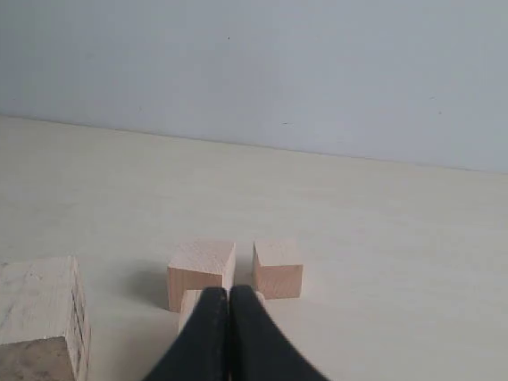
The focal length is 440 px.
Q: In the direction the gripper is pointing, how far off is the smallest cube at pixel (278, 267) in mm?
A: 237
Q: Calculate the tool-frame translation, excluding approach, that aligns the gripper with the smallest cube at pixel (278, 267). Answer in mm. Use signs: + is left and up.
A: (-52, -118)
